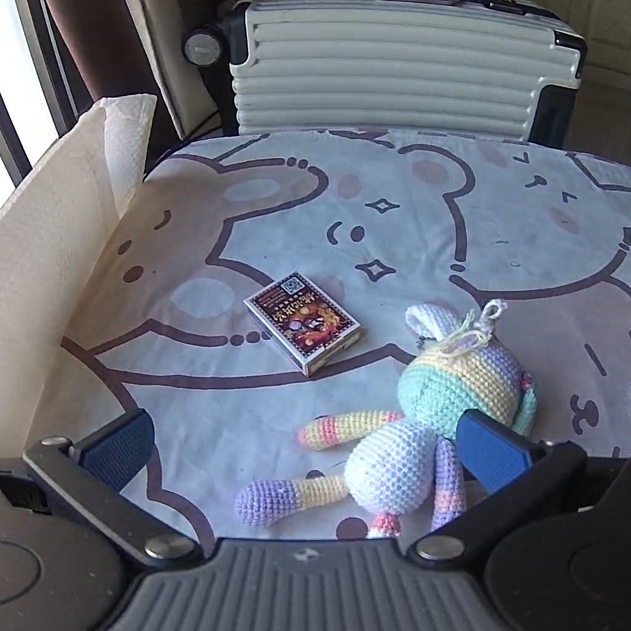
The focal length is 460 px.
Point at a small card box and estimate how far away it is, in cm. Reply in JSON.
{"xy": [303, 329], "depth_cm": 37.3}
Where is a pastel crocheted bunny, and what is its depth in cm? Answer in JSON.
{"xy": [429, 424], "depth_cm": 28.5}
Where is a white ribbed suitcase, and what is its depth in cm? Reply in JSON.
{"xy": [399, 67], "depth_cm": 54.2}
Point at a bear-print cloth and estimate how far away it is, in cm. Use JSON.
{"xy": [429, 239], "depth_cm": 45.9}
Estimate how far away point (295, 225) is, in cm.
48.1
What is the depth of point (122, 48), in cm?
53.2
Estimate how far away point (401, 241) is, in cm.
45.9
